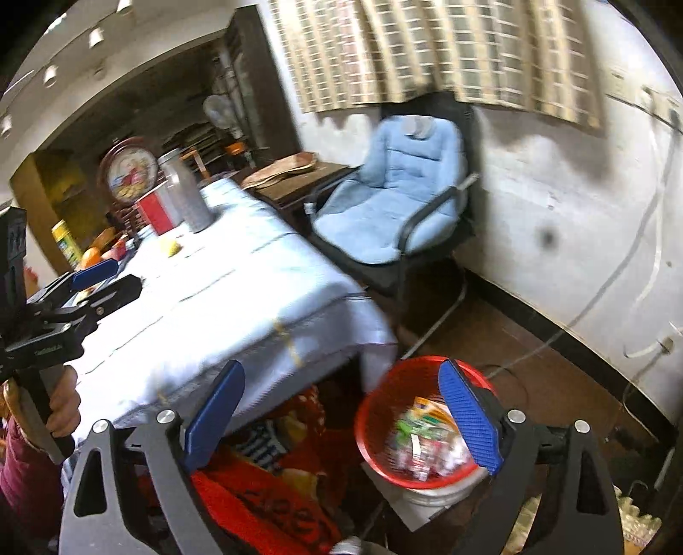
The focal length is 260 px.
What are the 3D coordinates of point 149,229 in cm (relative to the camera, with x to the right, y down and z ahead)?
(-74.7, -23.7, 79.4)

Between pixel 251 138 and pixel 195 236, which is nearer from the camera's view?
pixel 195 236

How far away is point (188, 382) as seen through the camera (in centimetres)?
22.7

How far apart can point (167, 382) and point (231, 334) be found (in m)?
0.10

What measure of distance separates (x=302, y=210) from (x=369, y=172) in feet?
1.70

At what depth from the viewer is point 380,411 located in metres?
0.40

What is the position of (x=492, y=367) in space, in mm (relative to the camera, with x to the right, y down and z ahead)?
(582, 300, 877)

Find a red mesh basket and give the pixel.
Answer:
(375, 410)

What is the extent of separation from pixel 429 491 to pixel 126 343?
0.59 meters

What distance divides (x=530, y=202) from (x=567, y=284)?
315 millimetres

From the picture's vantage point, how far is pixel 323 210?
1.06 metres

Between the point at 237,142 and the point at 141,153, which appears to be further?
the point at 237,142

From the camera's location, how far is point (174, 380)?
22.6 cm

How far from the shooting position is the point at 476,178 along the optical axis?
31.47 inches

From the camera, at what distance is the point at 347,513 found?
0.34 m

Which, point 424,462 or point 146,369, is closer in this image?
point 146,369

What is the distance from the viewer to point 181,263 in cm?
44.5

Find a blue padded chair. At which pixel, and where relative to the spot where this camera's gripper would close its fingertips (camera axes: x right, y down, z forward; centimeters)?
(396,204), offset (20.2, -36.3, 81.8)

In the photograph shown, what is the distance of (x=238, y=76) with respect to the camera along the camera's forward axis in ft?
4.85
